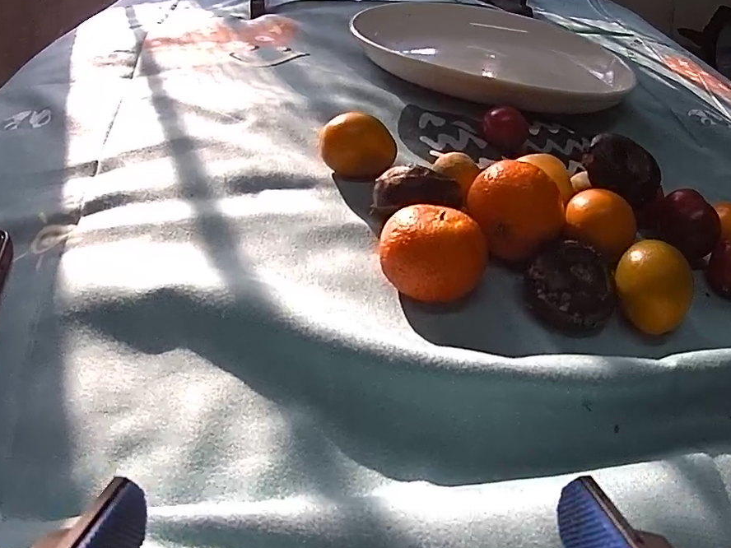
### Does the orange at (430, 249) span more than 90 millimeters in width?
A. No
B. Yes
A

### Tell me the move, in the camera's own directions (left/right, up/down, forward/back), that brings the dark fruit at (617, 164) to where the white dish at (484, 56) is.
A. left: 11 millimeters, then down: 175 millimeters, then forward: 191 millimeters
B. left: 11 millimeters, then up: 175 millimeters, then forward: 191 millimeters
B

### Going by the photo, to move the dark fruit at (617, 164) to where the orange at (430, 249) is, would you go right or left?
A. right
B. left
B

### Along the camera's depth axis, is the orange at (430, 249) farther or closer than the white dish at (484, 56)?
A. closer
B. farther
A

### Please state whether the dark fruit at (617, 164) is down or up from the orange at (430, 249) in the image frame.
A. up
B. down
A

